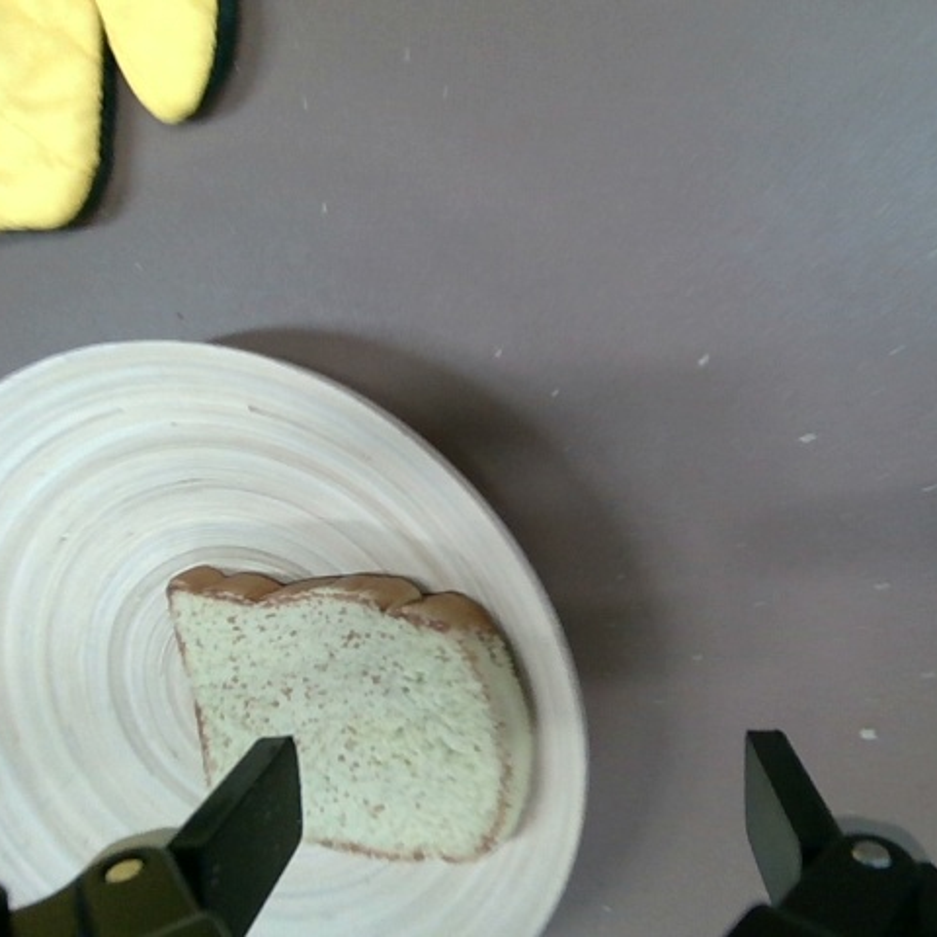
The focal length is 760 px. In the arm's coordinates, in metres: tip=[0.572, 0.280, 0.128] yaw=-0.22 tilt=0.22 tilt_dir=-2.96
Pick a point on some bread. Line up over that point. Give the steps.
Bread: at (393, 684)
Going straight down, the gripper lands at: (609, 561)
Error right in the picture ≈ -0.073 m
Error up in the picture ≈ -0.038 m
Picture right, in the arm's axes = (cos(yaw), sin(yaw)) = (cos(-0.22), sin(-0.22)) = (0.976, -0.218)
Picture up, in the arm's axes = (-sin(yaw), cos(yaw)) = (0.218, 0.976)
Move = error right × picture right + error up × picture up = -0.073 × (0.976, -0.218) + (-0.038) × (0.218, 0.976) = (-0.080, -0.021) m
Goal = tip + move = (0.572, 0.280) + (-0.080, -0.021) = (0.492, 0.259) m
Length of the move = √((-0.080)² + (-0.021)²) = 0.083 m
Lined up before the move (within 0.02 m)? 0.083 ≥ 0.02, so no
